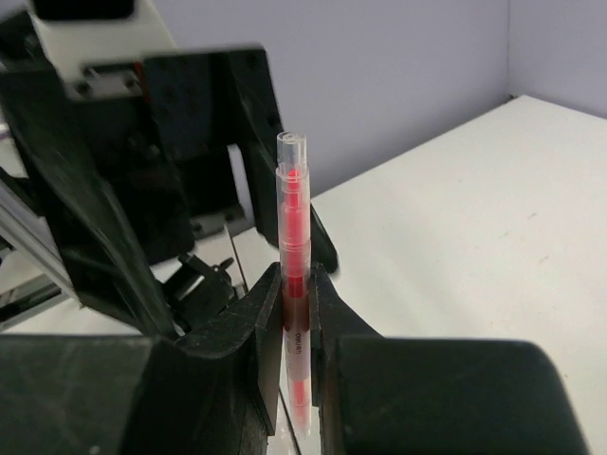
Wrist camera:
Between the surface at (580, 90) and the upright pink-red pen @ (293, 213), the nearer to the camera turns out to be the upright pink-red pen @ (293, 213).
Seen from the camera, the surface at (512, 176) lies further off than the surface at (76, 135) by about 48.0 centimeters.
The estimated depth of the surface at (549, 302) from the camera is 43.7 centimeters.
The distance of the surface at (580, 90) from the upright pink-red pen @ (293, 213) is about 80.9 centimeters.
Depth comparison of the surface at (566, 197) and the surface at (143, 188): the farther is the surface at (566, 197).
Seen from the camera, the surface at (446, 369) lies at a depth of 3.2 centimeters.
